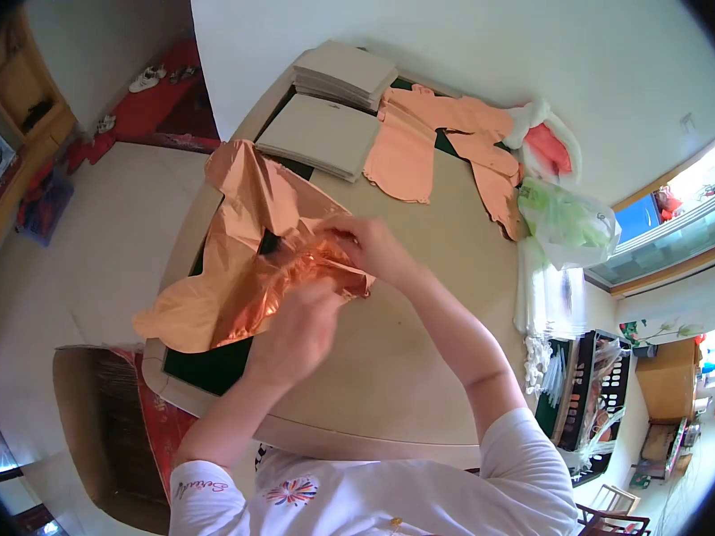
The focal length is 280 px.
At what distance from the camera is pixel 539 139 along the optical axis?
24.70 inches

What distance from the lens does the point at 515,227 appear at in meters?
0.57

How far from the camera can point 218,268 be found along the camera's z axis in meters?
0.40

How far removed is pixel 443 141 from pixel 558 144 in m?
0.43

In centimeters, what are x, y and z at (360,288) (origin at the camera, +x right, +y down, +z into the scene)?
(0.4, 3.3, 43.9)

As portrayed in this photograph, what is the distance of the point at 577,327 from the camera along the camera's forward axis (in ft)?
1.65

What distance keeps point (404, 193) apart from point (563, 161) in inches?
23.06

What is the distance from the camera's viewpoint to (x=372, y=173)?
0.51 meters

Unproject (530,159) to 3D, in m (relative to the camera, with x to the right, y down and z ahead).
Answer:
(0.489, -0.305, 0.619)

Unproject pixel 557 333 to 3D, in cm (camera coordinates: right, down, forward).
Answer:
(46.2, 15.2, 49.7)

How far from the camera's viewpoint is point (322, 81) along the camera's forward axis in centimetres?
49.8

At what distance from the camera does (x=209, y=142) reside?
46.23 inches

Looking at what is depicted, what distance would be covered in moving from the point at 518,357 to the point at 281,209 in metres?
0.54

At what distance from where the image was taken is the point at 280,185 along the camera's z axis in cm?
43.1

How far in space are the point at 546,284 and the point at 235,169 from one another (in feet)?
2.29

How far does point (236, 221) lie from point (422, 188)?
354 millimetres

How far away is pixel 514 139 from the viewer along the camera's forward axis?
635 mm
